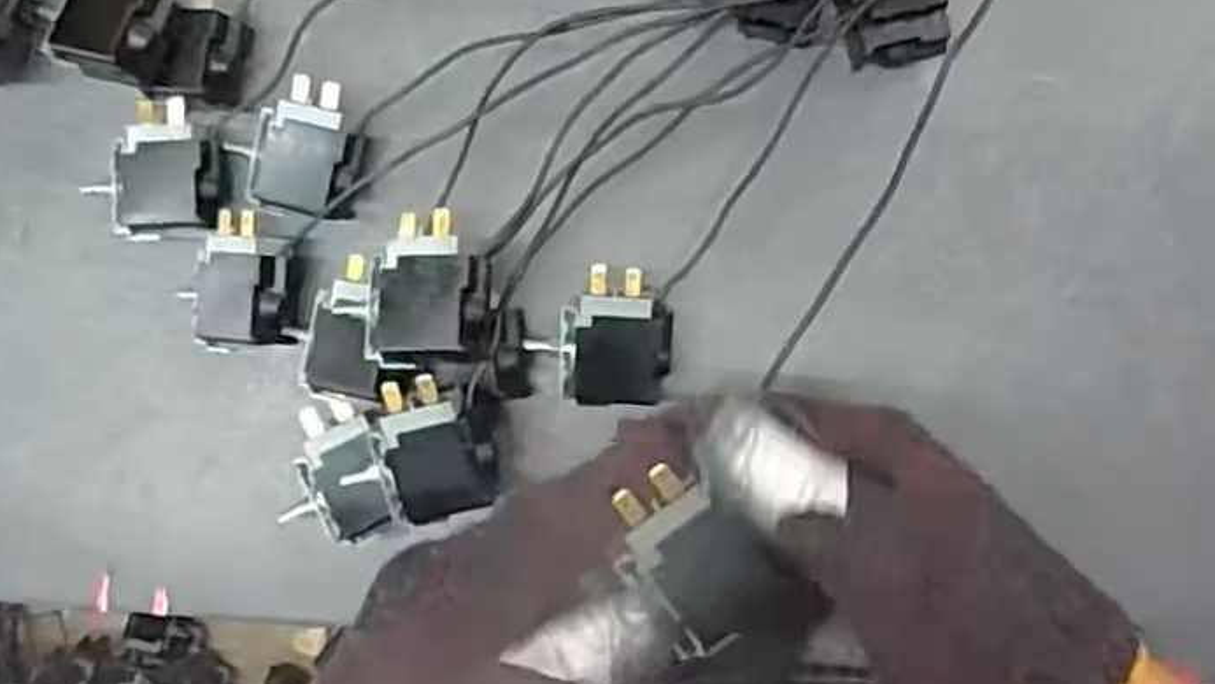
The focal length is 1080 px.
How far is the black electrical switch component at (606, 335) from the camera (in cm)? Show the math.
Opposite edges: (605, 264), (605, 408)
Physical size ≈ 6.0 cm
Size in pixels = 408 - 264 = 144 px
Distance = focal length · physical size / size in pixels = 1080 · 6.0 / 144 = 45.0 cm
